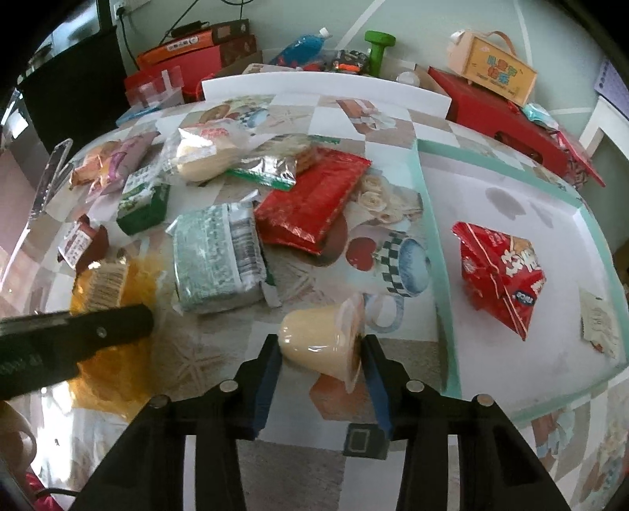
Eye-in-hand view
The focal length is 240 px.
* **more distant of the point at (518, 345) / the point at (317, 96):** the point at (317, 96)
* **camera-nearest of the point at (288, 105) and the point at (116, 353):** the point at (116, 353)
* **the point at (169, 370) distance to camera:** 117 millimetres
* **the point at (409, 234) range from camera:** 168 millimetres
